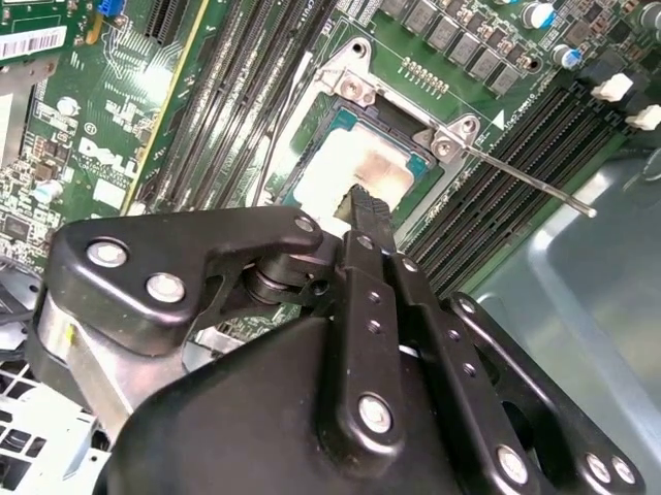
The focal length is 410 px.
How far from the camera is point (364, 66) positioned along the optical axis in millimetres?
160

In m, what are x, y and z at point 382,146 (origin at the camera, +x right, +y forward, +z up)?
(0.023, 0.172, 0.041)

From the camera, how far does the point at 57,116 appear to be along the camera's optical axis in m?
0.175

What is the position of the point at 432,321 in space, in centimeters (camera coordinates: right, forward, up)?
(2.4, 9.6, -1.8)

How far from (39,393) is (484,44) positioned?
298 millimetres

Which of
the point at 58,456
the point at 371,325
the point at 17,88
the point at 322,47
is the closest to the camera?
the point at 371,325

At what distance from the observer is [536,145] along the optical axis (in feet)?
0.569

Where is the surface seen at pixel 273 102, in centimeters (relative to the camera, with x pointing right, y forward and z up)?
(-2.3, 16.8, 5.9)

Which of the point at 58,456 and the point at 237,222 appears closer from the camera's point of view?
the point at 237,222

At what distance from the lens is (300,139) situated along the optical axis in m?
0.177

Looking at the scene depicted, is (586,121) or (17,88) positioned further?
(586,121)

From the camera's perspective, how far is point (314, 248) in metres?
0.112

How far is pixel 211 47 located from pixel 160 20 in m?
0.019

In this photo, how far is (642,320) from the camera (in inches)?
5.52

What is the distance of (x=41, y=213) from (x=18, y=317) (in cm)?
6.1

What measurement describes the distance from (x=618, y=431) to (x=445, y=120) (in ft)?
0.419

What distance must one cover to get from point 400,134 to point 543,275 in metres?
0.093

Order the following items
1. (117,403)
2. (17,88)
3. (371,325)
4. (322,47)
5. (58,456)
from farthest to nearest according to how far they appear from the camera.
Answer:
(58,456), (322,47), (17,88), (371,325), (117,403)

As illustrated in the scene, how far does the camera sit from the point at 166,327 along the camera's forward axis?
0.066 meters

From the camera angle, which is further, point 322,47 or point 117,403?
point 322,47

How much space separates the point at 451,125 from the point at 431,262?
71mm

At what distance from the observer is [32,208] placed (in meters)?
0.201

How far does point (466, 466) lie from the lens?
0.066 meters
